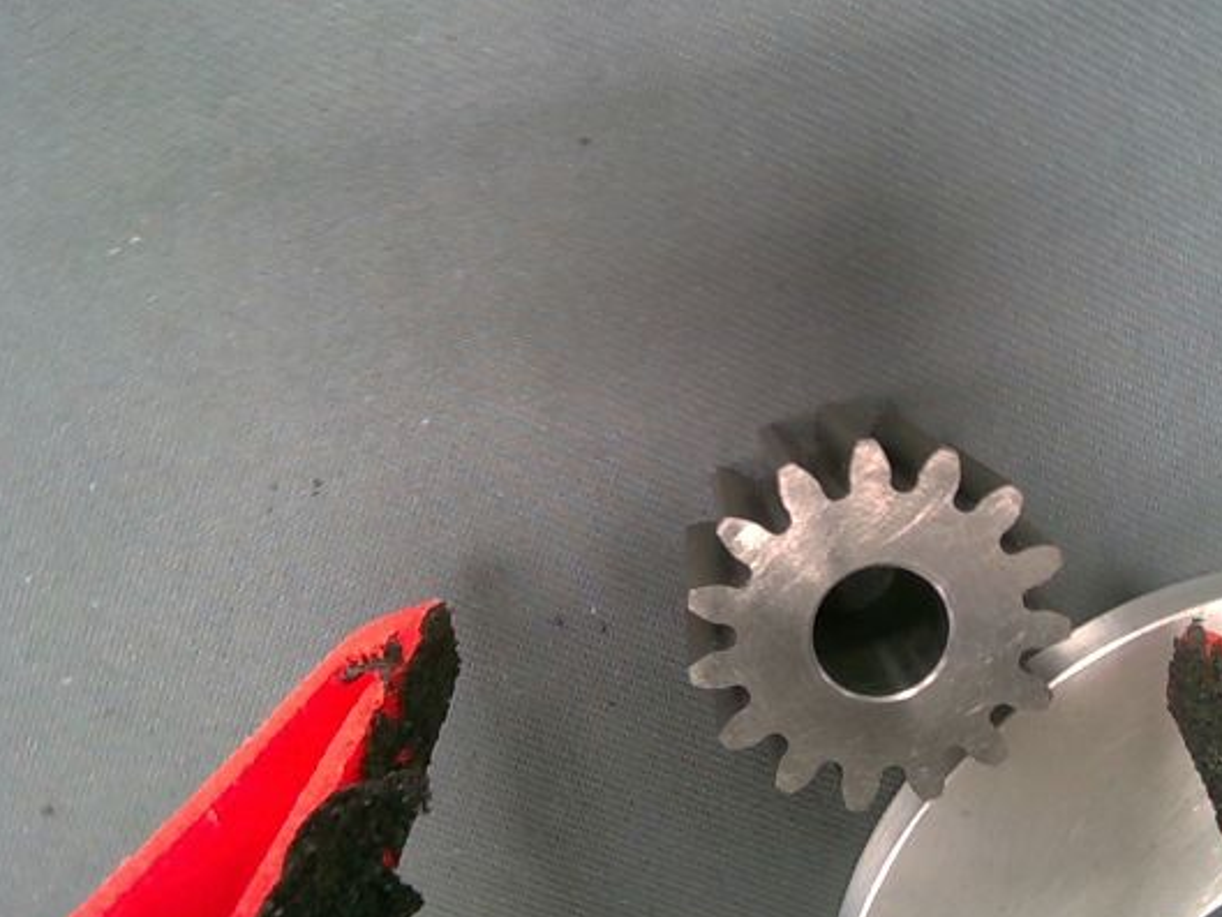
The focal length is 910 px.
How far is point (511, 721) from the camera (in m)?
0.13
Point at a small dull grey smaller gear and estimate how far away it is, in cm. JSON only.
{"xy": [883, 671], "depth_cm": 10.2}
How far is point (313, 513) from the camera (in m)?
0.12
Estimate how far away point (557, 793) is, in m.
0.13
